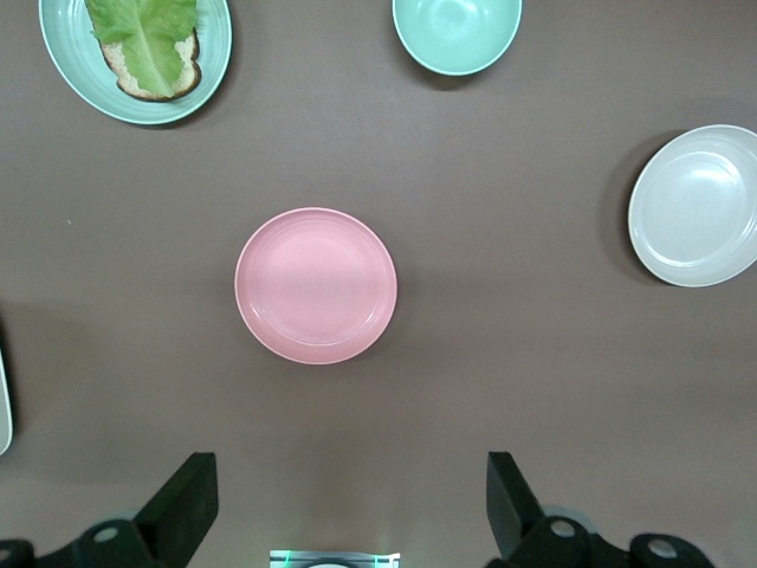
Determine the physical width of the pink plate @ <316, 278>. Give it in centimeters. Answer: 19.6 cm
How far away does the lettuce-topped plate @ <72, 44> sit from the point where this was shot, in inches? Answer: 19.7 in
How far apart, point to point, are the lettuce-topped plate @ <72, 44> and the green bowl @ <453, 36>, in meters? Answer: 0.422 m
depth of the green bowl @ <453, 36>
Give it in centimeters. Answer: 51.5 cm
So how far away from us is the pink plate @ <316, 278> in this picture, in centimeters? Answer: 58.1 cm
